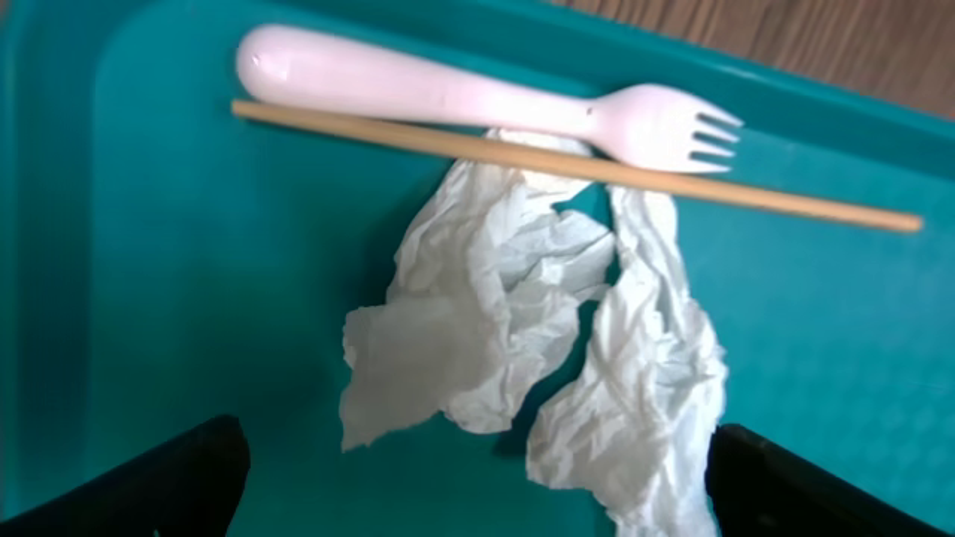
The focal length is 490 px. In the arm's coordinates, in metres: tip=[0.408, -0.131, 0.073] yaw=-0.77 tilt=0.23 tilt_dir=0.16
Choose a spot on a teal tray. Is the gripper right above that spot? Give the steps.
Teal tray: at (200, 237)
Going straight down, the gripper lands at: (457, 356)
Offset right in the image ≈ -0.076 m
Offset up in the image ≈ 0.027 m
Image right, in the arm's axes = (cos(yaw), sin(yaw)) = (cos(-0.77), sin(-0.77)) = (0.718, -0.696)
Image up, in the arm's axes = (-sin(yaw), cos(yaw)) = (0.696, 0.718)
Move = offset right × image right + offset up × image up = -0.076 × (0.718, -0.696) + 0.027 × (0.696, 0.718) = (-0.036, 0.072) m
New position = tip + move = (0.408, -0.131) + (-0.036, 0.072) = (0.372, -0.059) m
Distance to move = √((-0.036)² + 0.072²) = 0.080 m
Lined up (within 0.02 m)? 0.080 ≥ 0.02, so no
